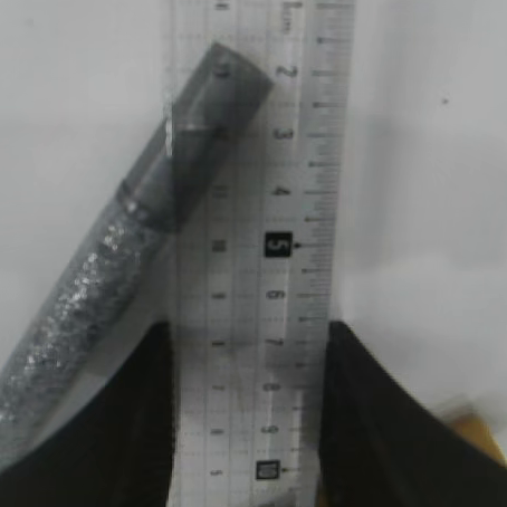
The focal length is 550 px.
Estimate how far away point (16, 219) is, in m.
0.108
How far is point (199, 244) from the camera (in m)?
0.099
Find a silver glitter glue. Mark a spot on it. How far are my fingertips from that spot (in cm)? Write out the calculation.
Where the fingertips would meet: at (245, 338), depth ≈ 12.1 cm
Silver glitter glue: at (103, 277), depth ≈ 10.1 cm
Ahead = object depth − fingertip depth = 10.1 − 12.1 = -2.0 cm
Right of the fingertips ≈ -2.6 cm
Down from the fingertips ≈ -1.5 cm
Total distance = √(ahead² + right² + down²) = √((-2.0)² + (-2.6)² + (-1.5)²) = 3.6 cm
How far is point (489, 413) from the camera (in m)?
0.127
